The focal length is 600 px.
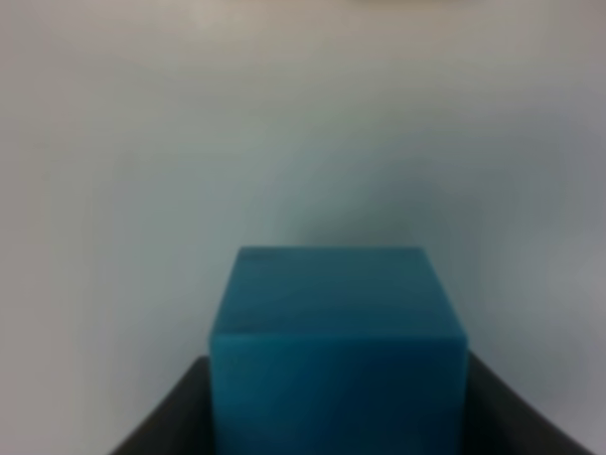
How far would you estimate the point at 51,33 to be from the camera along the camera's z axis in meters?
0.188

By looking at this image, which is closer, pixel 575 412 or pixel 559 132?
pixel 575 412

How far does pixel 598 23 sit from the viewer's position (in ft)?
0.648

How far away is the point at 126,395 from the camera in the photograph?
0.102 meters

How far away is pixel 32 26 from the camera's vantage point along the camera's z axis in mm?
188

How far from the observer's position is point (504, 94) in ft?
0.662

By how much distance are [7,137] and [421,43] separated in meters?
0.136

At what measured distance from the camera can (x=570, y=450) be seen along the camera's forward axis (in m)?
0.096

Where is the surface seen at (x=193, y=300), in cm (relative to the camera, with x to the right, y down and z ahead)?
(-3.9, 2.6, 21.5)

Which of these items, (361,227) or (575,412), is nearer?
(575,412)

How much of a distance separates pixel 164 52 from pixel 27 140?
5.3 cm

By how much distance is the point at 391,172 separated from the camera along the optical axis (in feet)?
0.676

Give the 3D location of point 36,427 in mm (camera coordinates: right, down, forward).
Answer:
(-98, 74, 226)

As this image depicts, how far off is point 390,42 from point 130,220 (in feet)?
0.342

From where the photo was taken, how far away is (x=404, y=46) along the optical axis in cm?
19.6

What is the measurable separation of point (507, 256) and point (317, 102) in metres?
0.087

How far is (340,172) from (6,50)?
0.364ft

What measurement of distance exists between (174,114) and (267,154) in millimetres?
33

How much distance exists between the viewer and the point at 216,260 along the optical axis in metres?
0.211

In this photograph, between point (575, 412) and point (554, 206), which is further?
point (554, 206)

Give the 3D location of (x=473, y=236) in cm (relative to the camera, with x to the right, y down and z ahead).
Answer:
(6.0, 0.3, 21.4)
